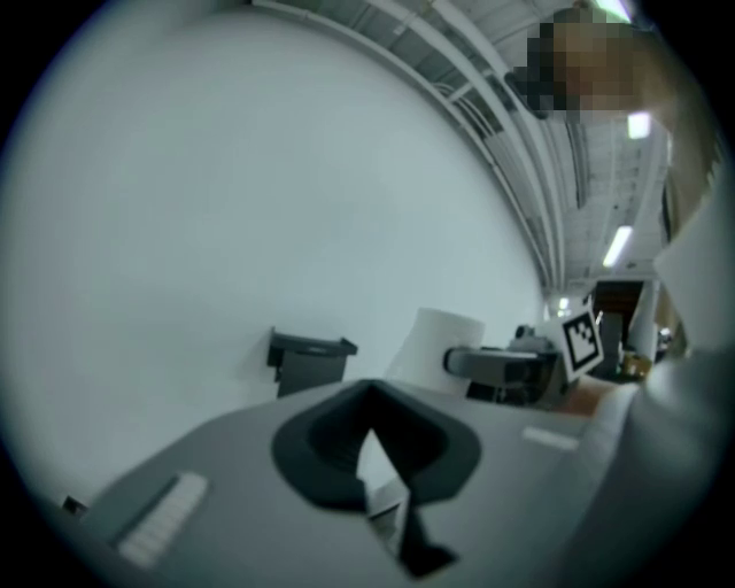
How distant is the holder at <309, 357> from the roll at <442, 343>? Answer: 25.9 cm
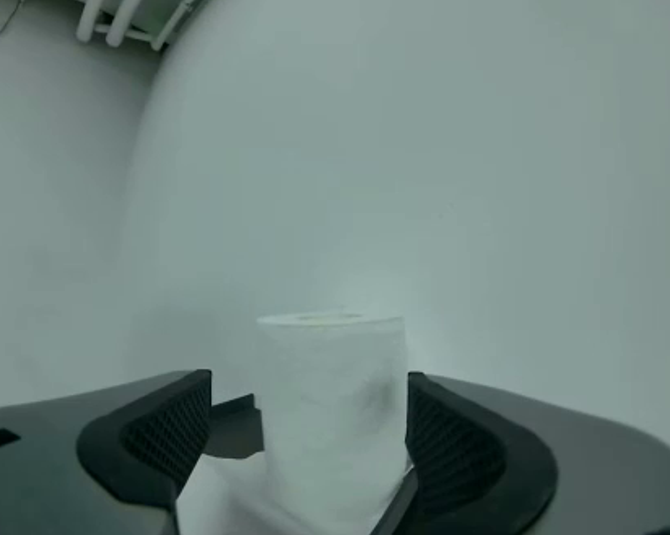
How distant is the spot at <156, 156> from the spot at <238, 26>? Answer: 40.3 cm
